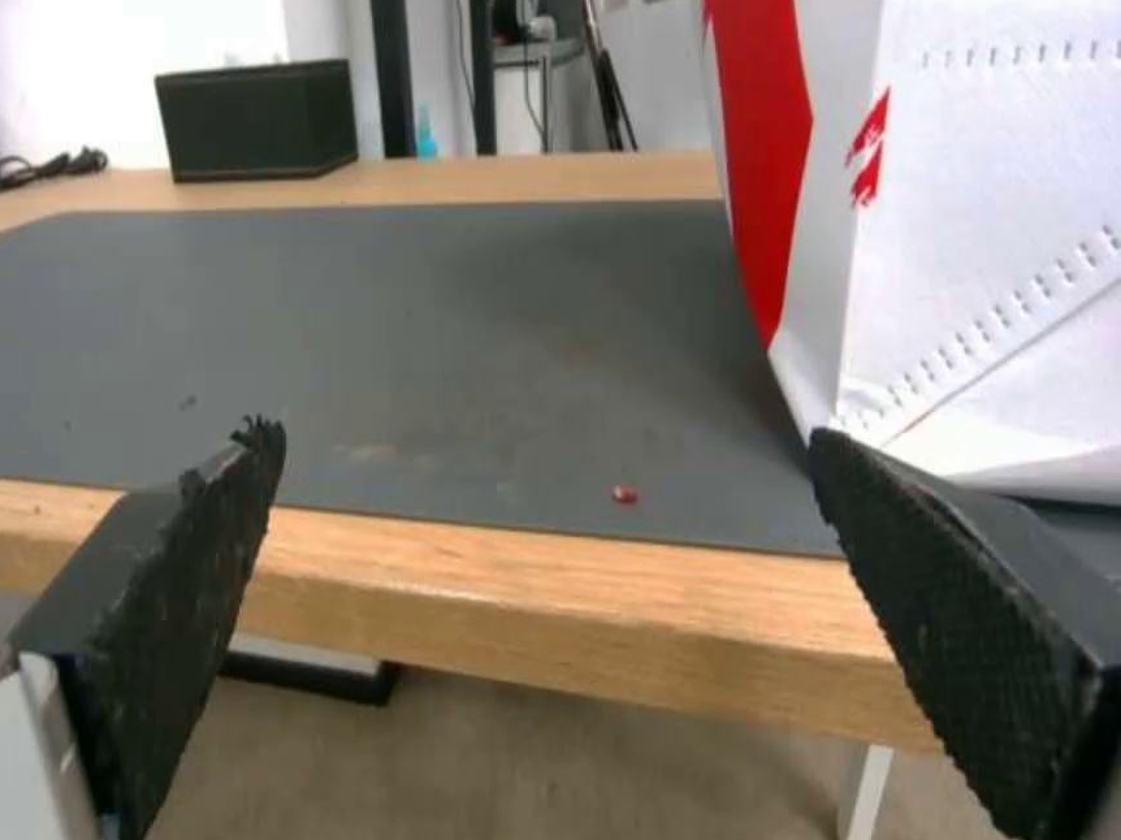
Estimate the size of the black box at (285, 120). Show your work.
Actual size ~ 22.8 cm
Endpoints: (164, 131), (352, 115)
Apparent size = sqrt((352 - 164)**2 + (131 - 115)**2) = 189 px
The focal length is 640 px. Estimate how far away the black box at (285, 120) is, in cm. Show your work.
Distance from the camera = focal length * actual size / apparent size = 640 * 22.8 / 189 = 77.2 cm
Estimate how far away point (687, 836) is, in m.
1.001
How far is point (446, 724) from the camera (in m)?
1.196
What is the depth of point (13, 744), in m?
0.065
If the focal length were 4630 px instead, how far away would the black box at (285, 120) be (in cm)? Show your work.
Distance from the camera = focal length * actual size / apparent size = 4630 * 22.8 / 189 = 558.5 cm
